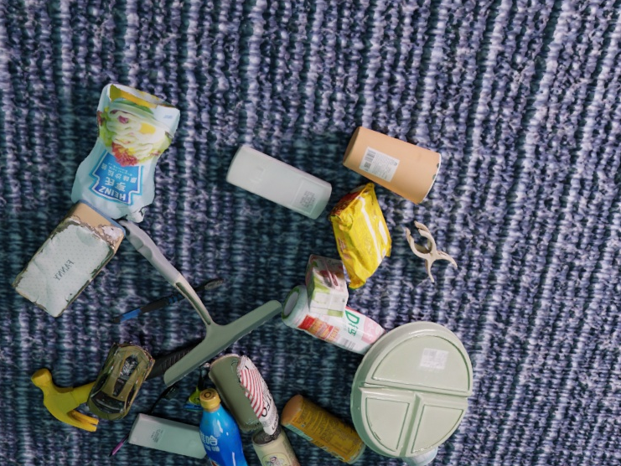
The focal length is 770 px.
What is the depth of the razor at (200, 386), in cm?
123.3
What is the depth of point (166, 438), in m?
1.281
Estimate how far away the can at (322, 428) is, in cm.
128.9
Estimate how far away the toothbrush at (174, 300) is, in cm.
118.6
